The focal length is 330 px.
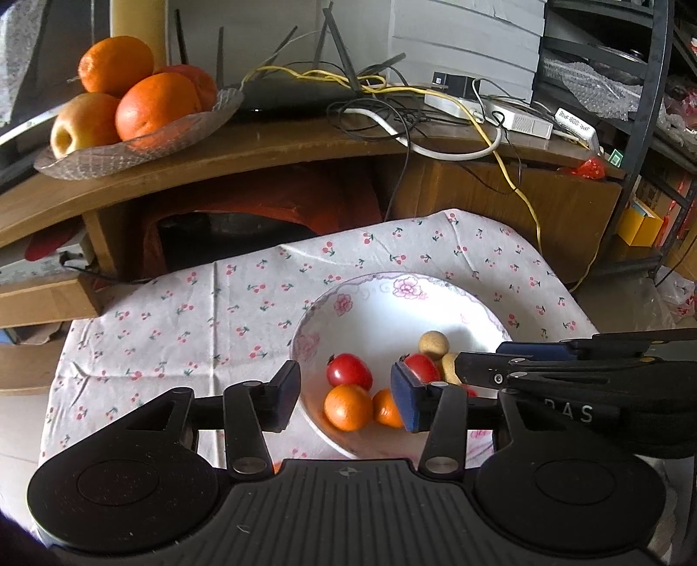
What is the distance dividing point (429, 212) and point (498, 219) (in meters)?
0.109

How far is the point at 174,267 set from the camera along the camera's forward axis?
14.97 inches

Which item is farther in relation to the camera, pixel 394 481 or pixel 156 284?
pixel 156 284

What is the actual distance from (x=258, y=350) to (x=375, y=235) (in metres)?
0.187

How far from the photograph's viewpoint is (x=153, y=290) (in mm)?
321

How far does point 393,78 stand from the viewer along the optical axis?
21.93 inches

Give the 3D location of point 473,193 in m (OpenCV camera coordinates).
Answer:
(0.166, -0.132, 0.394)

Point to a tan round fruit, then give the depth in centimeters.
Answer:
(434,345), 25.7 centimeters

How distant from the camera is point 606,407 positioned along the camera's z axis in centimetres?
6.8

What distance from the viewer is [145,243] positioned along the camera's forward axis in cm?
34.2

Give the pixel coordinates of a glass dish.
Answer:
[131,150]

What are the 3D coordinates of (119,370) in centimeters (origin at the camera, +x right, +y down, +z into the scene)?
(-21.5, 7.3, 24.6)

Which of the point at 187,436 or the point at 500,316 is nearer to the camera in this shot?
the point at 187,436

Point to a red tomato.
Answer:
(350, 371)

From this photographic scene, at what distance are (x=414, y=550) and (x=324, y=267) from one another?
0.329 meters

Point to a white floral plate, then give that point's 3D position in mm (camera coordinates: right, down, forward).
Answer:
(375, 314), at (26, 19, 299)

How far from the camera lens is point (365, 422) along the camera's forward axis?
20.4cm

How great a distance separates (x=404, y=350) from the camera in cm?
27.9

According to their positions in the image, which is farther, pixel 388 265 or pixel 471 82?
pixel 471 82

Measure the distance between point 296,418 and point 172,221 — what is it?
287mm

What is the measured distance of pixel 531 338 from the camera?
0.965ft
